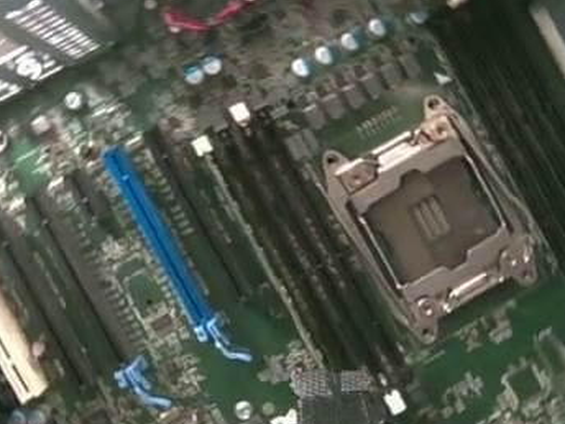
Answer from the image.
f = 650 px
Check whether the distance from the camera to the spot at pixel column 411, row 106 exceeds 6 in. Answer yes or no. Yes
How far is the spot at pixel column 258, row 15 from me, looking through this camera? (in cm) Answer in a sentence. The camera sees the spot at pixel column 258, row 15 at a depth of 29.4 cm.
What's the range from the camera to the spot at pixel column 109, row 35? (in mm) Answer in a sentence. The camera is separated from the spot at pixel column 109, row 35 by 287 mm.
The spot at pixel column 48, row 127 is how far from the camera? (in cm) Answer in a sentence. From the lens, the spot at pixel column 48, row 127 is about 30.2 cm away.
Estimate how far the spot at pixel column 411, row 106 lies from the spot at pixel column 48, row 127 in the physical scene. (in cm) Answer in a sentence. In the real scene, the spot at pixel column 48, row 127 and the spot at pixel column 411, row 106 are separated by 17.2 cm, point to point.
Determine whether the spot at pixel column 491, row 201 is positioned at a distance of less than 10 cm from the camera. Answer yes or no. No
